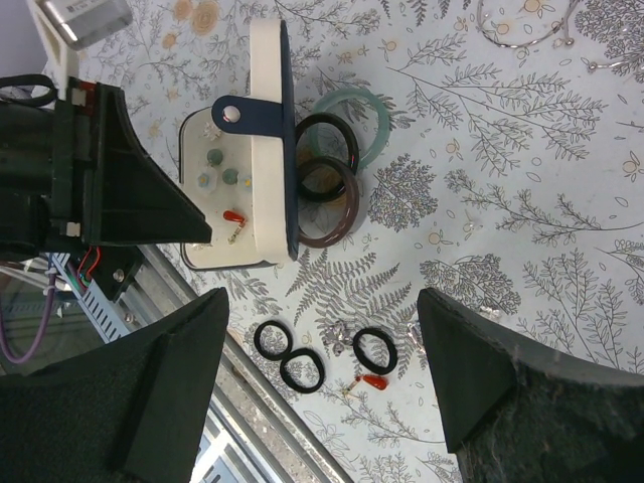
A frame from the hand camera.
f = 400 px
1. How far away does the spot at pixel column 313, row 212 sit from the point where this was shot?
About 0.355 metres.
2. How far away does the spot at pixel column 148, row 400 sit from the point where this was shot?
About 0.083 metres.
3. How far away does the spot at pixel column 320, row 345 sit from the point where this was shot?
About 0.346 metres.
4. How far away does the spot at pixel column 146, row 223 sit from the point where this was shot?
About 0.272 metres.
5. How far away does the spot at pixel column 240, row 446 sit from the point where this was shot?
About 0.375 metres.
